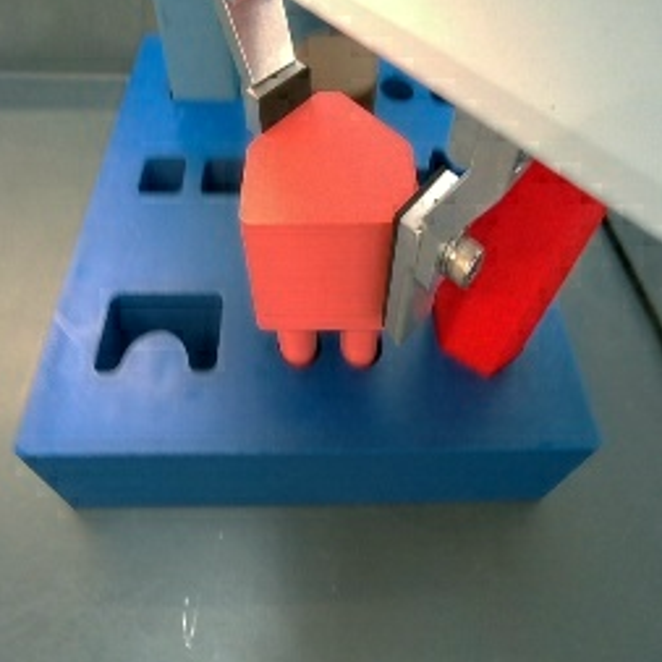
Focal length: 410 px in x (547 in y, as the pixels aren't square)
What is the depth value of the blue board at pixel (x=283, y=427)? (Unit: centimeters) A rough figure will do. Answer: About 16 centimetres.
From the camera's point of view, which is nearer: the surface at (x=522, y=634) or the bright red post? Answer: The bright red post, I think.
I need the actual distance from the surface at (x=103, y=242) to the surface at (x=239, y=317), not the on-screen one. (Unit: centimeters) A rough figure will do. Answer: My estimate is 8 centimetres.
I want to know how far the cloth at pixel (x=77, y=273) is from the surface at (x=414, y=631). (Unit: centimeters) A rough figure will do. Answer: I'd need a view that shows the cloth, and this one doesn't.
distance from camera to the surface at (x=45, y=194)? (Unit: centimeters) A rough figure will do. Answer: Close to 27 centimetres.
